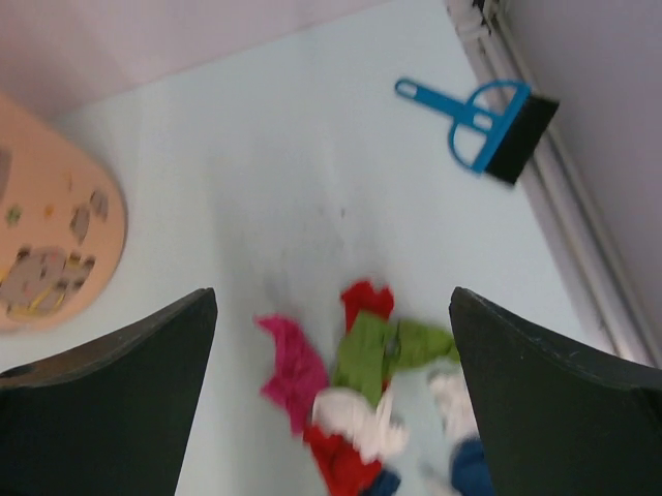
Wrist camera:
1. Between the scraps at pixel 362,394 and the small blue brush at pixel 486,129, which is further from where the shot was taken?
the small blue brush
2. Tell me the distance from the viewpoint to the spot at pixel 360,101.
approximately 43.3 cm
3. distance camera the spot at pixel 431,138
approximately 40.9 cm
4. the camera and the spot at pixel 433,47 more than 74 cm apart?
no
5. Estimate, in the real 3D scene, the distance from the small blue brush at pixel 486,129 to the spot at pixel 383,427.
approximately 29.6 cm
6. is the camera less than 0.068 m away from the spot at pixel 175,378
no
